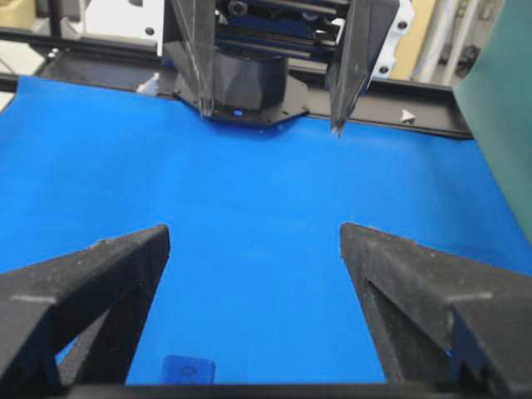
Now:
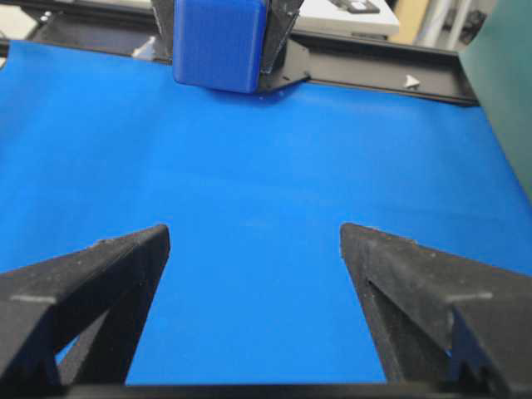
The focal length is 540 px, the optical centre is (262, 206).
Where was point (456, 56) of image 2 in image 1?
[450, 91]
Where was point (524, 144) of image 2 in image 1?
[517, 176]
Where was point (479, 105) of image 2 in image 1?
[472, 139]
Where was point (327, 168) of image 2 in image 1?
[325, 199]
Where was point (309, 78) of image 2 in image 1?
[308, 113]
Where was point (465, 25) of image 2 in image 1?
[461, 59]
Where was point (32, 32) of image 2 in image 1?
[39, 68]
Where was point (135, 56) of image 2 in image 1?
[139, 91]
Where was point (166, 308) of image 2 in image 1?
[168, 336]
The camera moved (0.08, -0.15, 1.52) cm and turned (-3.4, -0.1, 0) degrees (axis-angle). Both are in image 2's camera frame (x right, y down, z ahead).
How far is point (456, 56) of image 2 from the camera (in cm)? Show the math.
Same point in image 1: (450, 91)
Lens distortion: small
Without the rotation = (450, 91) rotated by (3.4, 0.1, 0) degrees = (454, 57)
Shift in x = 454 - 456 = -2 px, too small to triangulate
Depth by eye: about 86.0 cm
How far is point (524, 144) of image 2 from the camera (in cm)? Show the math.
Same point in image 1: (517, 176)
Lens distortion: small
Without the rotation = (517, 176) rotated by (3.4, 0.1, 0) degrees = (519, 144)
Shift in x = 519 - 524 = -5 px, too small to triangulate
Depth by eye: about 67.3 cm
